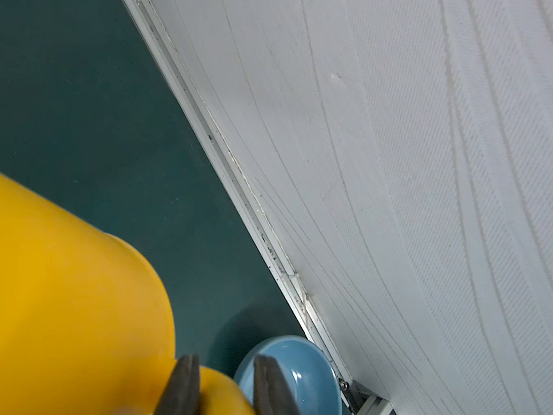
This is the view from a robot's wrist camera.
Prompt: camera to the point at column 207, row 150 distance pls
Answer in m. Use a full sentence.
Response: The point at column 207, row 150 is at a depth of 0.372 meters.

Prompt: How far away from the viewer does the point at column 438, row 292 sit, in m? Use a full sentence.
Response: The z-distance from the camera to the point at column 438, row 292 is 0.310 meters.

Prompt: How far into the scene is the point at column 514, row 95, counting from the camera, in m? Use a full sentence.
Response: In camera coordinates, the point at column 514, row 95 has a depth of 0.208 meters.

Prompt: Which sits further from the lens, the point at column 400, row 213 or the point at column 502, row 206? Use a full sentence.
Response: As for the point at column 502, row 206 and the point at column 400, row 213, the farther away is the point at column 400, row 213.

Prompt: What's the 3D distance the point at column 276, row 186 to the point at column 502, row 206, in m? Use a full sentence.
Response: The point at column 276, row 186 and the point at column 502, row 206 sit about 0.221 meters from each other.

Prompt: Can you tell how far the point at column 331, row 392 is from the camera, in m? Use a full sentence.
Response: The distance from the camera to the point at column 331, row 392 is 0.352 meters.

